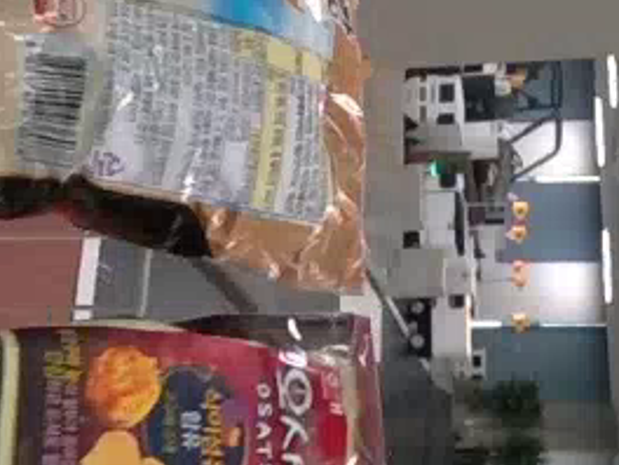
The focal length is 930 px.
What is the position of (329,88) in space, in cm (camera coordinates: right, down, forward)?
(0.7, -5.0, 32.3)

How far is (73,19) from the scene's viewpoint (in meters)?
0.271

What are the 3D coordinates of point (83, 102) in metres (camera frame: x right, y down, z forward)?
(-0.066, -0.038, 0.273)

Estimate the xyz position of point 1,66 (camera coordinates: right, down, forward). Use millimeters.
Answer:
(-88, -48, 266)

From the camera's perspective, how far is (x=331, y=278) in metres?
0.317

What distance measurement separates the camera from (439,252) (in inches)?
289.57

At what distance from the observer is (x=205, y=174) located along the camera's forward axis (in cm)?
28.9

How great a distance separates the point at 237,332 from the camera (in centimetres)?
29.9

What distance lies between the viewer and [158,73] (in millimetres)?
280

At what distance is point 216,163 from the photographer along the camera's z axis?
29.0cm

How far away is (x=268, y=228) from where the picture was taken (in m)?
0.303

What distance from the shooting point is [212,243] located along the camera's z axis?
300 millimetres
